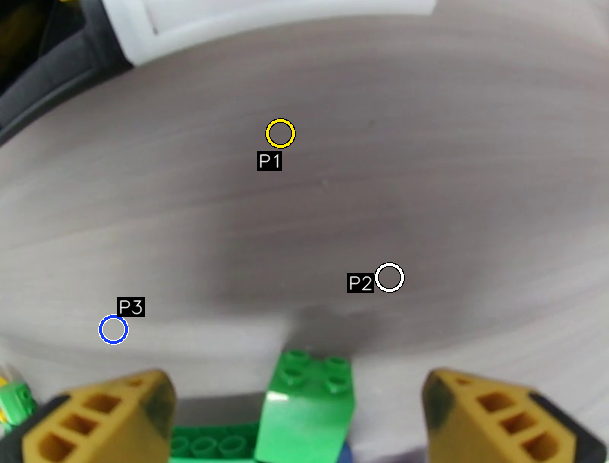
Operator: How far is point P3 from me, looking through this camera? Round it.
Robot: Approximately 14 cm.
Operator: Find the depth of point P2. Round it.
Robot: Approximately 12 cm.
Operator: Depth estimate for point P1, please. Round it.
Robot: Approximately 12 cm.
